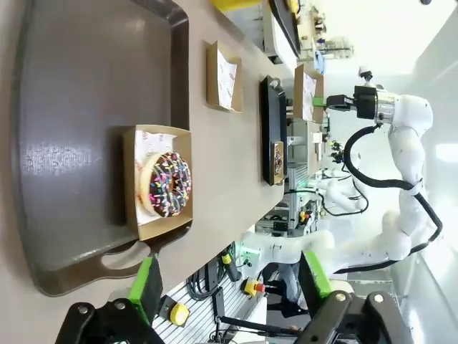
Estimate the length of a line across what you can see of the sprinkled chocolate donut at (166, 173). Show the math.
Real span: about 8.7 cm
Edge pixels: (165, 153), (165, 216)
Span in the image = 216 - 153 = 63 px
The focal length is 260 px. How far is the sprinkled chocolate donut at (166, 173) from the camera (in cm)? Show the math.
Distance = focal length * real span / span in the image = 260 * 8.7 / 63 = 35.9 cm
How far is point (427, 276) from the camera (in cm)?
272.9
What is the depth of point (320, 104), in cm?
64.0
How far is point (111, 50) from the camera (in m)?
0.288
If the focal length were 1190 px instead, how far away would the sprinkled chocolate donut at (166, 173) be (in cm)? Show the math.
Distance = focal length * real span / span in the image = 1190 * 8.7 / 63 = 164.3 cm
